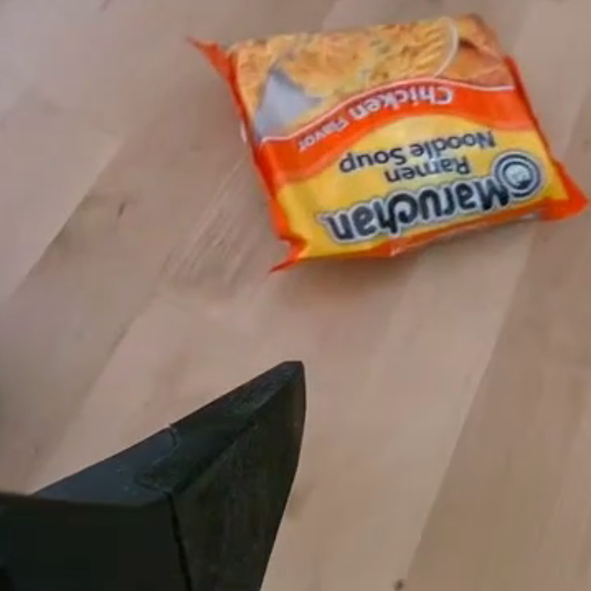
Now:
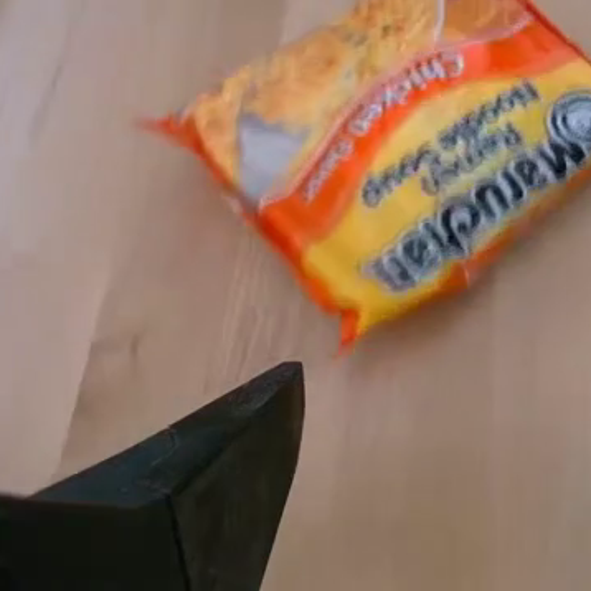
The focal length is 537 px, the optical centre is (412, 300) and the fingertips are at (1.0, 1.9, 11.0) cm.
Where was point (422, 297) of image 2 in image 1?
[354, 252]
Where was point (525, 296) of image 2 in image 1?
[433, 285]
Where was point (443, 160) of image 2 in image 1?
[407, 161]
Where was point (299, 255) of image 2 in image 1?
[276, 188]
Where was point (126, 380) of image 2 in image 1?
[104, 230]
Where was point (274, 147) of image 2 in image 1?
[290, 102]
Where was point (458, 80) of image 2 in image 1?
[442, 108]
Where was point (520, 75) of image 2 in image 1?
[488, 124]
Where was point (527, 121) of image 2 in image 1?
[478, 158]
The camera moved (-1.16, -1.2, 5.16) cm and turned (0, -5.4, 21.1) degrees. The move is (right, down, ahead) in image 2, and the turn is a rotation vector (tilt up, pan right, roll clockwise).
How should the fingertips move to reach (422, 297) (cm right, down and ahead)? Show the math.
Match in image 1: (354, 252)
Lens distortion: small
With the camera's turn undone = (354, 252) rotated by (0, 5.4, -21.1) degrees = (390, 267)
Parallax in x = 390 - 422 = -32 px
Pixels from centre = 390 - 412 = -22 px
Depth = (focal length × move right - pixels from centre × move ahead) / parallax = (537 × (-1.16) - (-22) × 5.16) / (-32) = (-622.92 - (-113.52)) / (-32) = -509.4 / (-32) = 15.9 cm
Right of the camera = (x - centre x) × depth / focal length = (422 - 412) × 15.9 / 537 = 0.3 cm
Down from the camera = (y - centre y) × depth / focal length = (297 - 300) × 15.9 / 537 = -0.1 cm
From the fingertips = (right, down, depth) - fingertips = (0.3, -0.1, 15.9) - (1.0, 1.9, 11.0) = (-0.7, -2.0, 4.9) cm
Is that point where the fingertips would close? no
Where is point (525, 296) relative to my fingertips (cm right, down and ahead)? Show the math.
Match in image 1: (433, 285)
Lens distortion: small
With the camera's turn undone = (433, 285) rotated by (0, 5.4, -21.1) degrees = (476, 269)
Parallax in x = 476 - 525 = -49 px
Pixels from centre = 476 - 412 = 64 px
Depth = (focal length × move right - pixels from centre × move ahead) / parallax = (537 × (-1.16) - 64 × 5.16) / (-49) = (-622.92 - 330.24) / (-49) = -953.16 / (-49) = 19.5 cm
Right of the camera = (x - centre x) × depth / focal length = (525 - 412) × 19.5 / 537 = 4.1 cm
Down from the camera = (y - centre y) × depth / focal length = (296 - 300) × 19.5 / 537 = -0.1 cm
From the fingertips = (right, down, depth) - fingertips = (4.1, -0.1, 19.5) - (1.0, 1.9, 11.0) = (3.1, -2.0, 8.5) cm
Is that point where the fingertips would close? no
